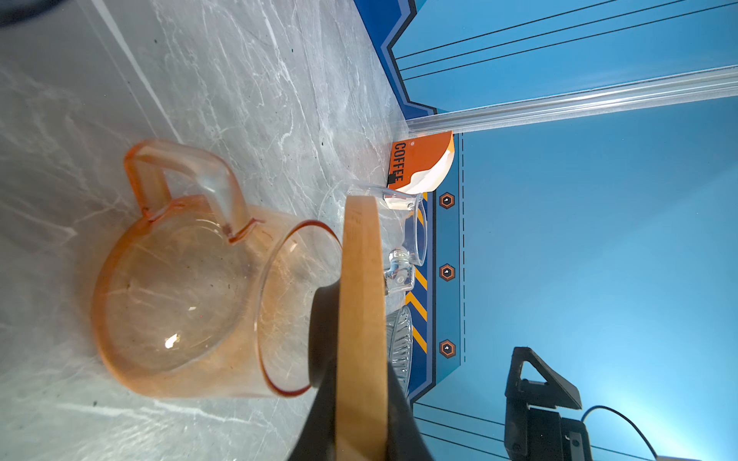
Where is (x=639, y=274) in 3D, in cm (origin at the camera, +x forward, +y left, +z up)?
(58.6, -63.5, -10.4)

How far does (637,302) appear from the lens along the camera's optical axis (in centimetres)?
58.1

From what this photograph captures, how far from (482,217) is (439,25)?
45.1 centimetres

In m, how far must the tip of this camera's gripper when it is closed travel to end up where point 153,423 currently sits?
0.13

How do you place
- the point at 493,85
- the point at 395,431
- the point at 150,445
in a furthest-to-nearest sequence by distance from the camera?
the point at 493,85 > the point at 150,445 > the point at 395,431

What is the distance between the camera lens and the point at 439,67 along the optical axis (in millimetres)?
581

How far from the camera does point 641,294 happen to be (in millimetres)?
580

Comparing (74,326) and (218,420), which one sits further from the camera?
(218,420)

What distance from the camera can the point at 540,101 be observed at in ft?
2.22

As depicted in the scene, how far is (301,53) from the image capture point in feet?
0.87

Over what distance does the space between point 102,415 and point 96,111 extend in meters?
0.13

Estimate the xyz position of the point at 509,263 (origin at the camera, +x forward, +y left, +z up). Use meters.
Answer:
(0.686, -0.398, -0.095)

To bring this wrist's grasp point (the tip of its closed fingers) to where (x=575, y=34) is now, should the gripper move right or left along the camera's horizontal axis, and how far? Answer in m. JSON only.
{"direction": "right", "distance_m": 0.410}

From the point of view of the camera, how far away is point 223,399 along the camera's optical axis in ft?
0.59

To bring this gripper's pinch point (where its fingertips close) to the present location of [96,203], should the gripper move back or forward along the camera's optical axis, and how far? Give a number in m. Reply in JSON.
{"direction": "forward", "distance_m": 0.023}

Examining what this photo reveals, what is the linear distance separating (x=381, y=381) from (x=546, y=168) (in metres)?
0.81

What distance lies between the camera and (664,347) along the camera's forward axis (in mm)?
557

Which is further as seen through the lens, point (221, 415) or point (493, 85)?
point (493, 85)

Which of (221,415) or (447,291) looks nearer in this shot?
(221,415)

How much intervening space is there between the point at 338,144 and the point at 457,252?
1.745 ft

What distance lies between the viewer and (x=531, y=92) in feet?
2.15

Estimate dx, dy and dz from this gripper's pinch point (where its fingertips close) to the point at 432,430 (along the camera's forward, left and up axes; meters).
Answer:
(0.618, -0.204, -0.478)

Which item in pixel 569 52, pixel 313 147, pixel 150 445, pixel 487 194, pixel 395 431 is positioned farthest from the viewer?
pixel 487 194

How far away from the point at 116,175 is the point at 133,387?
0.314 ft

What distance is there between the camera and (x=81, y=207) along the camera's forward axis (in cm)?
11.3

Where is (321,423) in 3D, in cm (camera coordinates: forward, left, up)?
(6.3, 0.9, -4.5)

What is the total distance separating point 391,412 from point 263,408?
0.647 ft
